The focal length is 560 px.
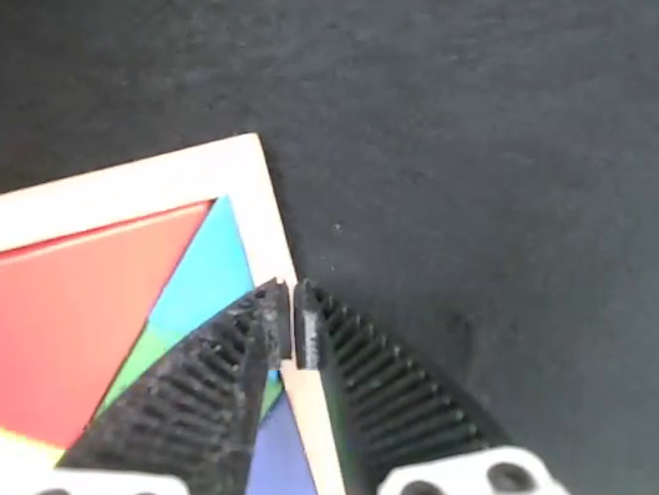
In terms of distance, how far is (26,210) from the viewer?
13.4 cm

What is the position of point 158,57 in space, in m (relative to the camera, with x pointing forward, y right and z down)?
(0.132, -0.040, -0.044)

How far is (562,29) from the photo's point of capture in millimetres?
148

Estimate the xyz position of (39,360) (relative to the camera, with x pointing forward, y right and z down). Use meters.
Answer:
(0.141, -0.071, 0.028)

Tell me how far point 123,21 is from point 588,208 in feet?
0.437

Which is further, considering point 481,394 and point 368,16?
point 481,394

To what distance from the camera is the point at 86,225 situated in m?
0.136

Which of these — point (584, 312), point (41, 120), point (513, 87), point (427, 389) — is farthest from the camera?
point (584, 312)

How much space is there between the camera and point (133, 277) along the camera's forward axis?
14.0 centimetres

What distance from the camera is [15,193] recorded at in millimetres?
133

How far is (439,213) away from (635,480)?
0.124m

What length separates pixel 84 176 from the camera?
0.441 ft

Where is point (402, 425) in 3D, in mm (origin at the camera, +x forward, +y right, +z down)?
(92, 12, 29)

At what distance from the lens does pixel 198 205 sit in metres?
0.139

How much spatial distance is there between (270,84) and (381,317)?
70 millimetres

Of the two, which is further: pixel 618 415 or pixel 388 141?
pixel 618 415

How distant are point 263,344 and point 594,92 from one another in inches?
4.48

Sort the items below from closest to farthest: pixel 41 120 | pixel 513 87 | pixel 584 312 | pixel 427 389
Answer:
1. pixel 427 389
2. pixel 41 120
3. pixel 513 87
4. pixel 584 312

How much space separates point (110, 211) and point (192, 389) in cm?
6.0

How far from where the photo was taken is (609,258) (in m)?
0.170

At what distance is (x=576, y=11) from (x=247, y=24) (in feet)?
0.283

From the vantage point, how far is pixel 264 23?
0.440ft

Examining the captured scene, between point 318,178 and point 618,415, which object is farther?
point 618,415
